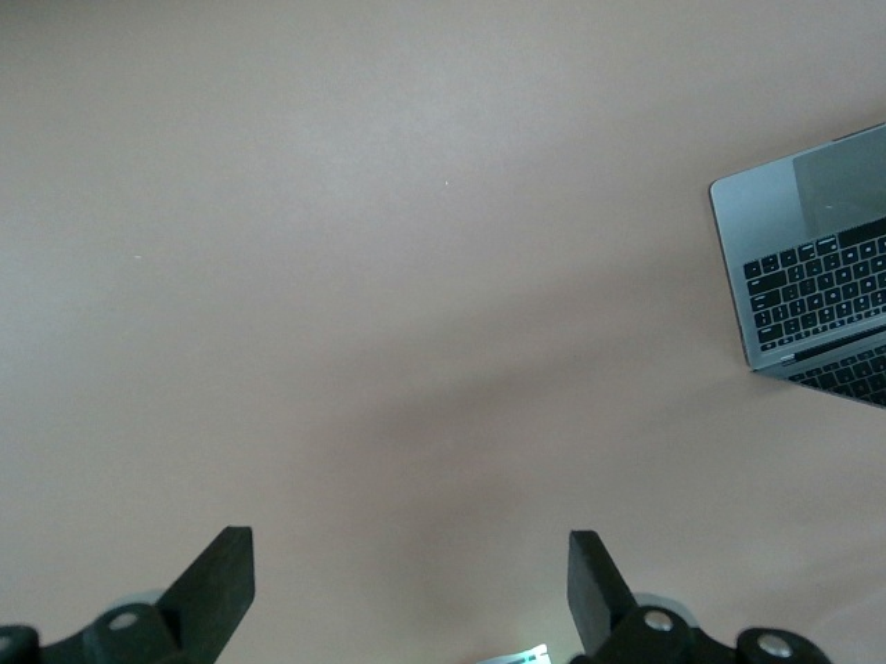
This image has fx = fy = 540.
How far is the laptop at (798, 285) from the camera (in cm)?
56.4
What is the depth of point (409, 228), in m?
0.55
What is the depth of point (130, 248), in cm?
55.0
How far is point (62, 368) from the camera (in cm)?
58.0
